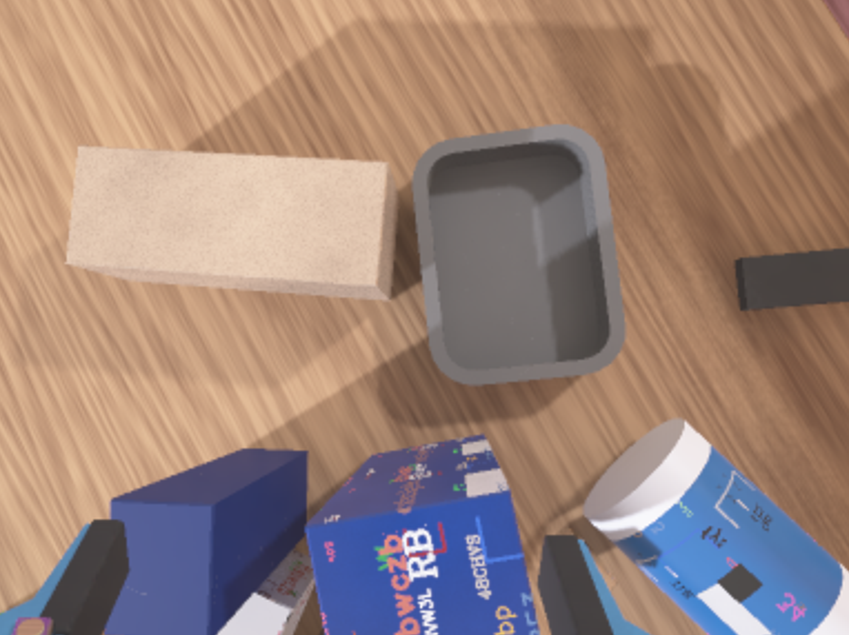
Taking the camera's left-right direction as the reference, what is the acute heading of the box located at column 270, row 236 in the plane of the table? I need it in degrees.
5
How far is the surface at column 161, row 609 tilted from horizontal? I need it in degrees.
0
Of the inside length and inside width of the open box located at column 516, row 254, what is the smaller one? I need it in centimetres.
8
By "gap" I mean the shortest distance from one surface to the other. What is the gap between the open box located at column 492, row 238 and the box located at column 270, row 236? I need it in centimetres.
1
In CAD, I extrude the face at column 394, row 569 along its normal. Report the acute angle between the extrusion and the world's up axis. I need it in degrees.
0
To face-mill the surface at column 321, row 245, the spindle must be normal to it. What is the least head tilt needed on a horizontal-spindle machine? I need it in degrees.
90
